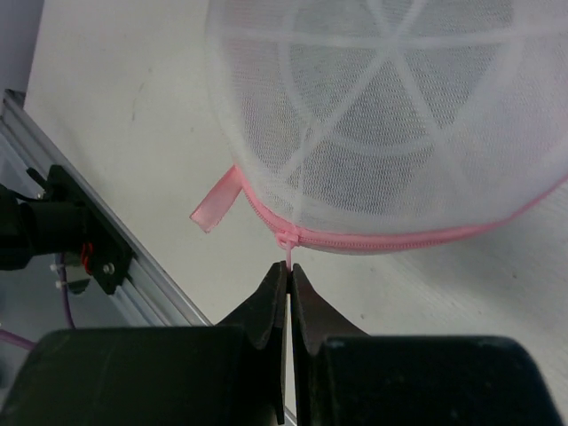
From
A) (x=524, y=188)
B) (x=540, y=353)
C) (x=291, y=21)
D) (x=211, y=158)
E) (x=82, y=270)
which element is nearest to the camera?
(x=524, y=188)

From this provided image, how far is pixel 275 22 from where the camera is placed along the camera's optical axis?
0.13m

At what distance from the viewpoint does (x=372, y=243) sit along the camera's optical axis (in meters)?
0.12

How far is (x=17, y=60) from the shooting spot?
1.732 feet

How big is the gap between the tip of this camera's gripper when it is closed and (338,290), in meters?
0.12

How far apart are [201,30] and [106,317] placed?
1.158 feet

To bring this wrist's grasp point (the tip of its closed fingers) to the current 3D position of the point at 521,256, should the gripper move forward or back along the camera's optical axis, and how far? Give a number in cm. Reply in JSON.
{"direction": "forward", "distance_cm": 4.9}

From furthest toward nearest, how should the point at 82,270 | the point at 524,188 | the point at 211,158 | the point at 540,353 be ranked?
the point at 82,270
the point at 211,158
the point at 540,353
the point at 524,188

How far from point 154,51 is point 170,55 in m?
0.03

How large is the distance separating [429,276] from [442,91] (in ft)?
0.47

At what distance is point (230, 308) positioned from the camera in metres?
0.33

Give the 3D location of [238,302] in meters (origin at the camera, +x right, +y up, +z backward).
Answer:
(-0.048, -0.076, -0.319)

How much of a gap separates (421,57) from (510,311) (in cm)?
16.2

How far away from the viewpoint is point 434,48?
11.6 centimetres

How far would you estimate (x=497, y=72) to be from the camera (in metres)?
0.11

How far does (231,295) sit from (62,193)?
0.30 m

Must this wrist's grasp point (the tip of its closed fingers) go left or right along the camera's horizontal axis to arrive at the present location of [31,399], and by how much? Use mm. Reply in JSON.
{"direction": "left", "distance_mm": 21}

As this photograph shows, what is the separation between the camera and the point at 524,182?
0.11 meters

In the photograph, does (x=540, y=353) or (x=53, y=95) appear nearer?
(x=540, y=353)

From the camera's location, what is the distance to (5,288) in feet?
2.03

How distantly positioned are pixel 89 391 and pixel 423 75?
124mm

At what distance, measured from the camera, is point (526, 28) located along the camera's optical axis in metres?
0.11

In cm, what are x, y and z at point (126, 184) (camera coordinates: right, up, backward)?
(-19.1, 4.0, -40.2)

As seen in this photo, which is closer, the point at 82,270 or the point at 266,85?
the point at 266,85

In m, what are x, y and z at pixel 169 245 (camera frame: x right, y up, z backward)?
(-0.129, -0.028, -0.368)

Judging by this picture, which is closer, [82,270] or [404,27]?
[404,27]

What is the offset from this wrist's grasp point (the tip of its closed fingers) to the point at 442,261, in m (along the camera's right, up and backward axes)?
(0.098, -0.009, -0.072)
